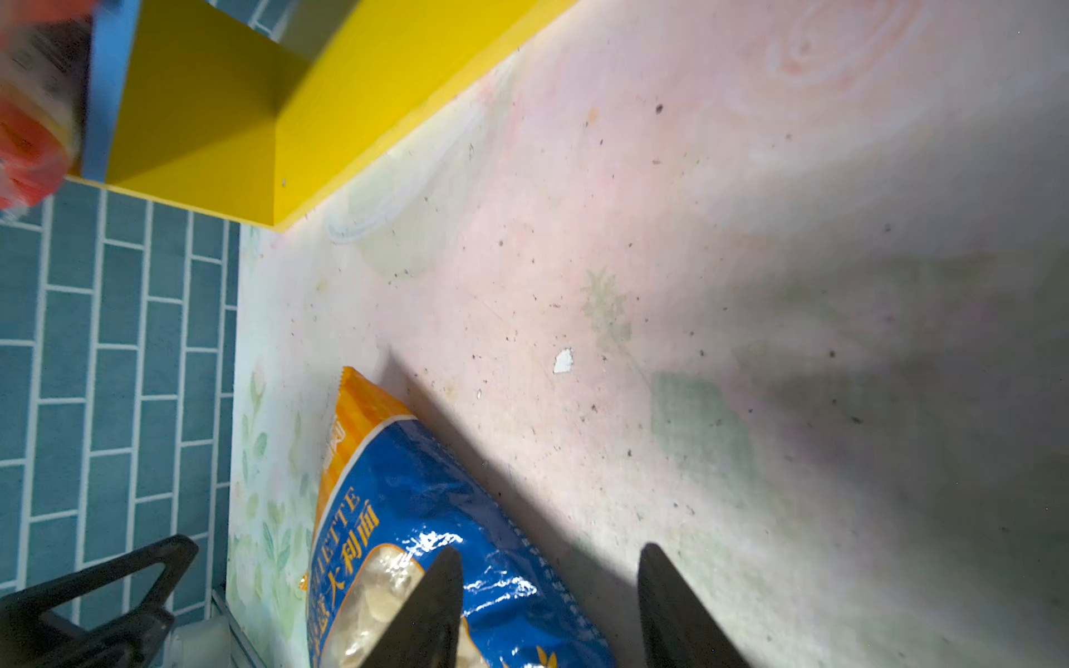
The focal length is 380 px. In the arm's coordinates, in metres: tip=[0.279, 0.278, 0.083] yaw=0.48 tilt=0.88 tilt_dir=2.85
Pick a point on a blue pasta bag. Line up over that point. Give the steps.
Blue pasta bag: at (402, 504)
Spot straight below the gripper: (656, 499)
Offset right in the image ≈ -0.098 m
Offset up in the image ≈ -0.008 m
Image right, in the arm's axes = (cos(yaw), sin(yaw)) = (cos(0.48), sin(0.48)) = (0.887, 0.462)
Image up, in the arm's axes = (-sin(yaw), cos(yaw)) = (-0.462, 0.887)
Move = offset right * image right + offset up * image up = -0.098 * (0.887, 0.462) + (-0.008) * (-0.462, 0.887) = (-0.083, -0.052) m
New position = tip + move = (0.279, 0.278) + (-0.083, -0.052) = (0.196, 0.226) m
Length of the move = sqrt((-0.083)^2 + (-0.052)^2) = 0.098 m
Lined up before the move (within 0.02 m)? 0.098 >= 0.02, so no
